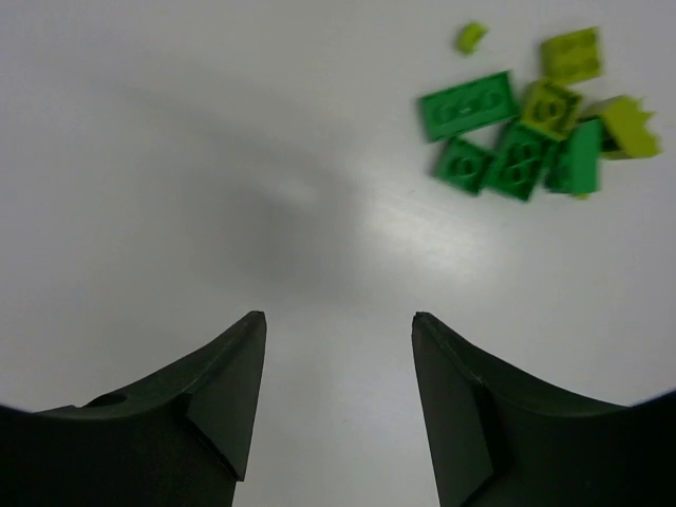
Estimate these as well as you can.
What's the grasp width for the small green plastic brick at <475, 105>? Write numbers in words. Thirty-one millimetres
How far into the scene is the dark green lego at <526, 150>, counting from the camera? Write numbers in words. Two hundred eighty-four millimetres
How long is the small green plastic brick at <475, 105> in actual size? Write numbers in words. Sixty-four millimetres
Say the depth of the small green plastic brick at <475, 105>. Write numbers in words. Two hundred eighty-five millimetres
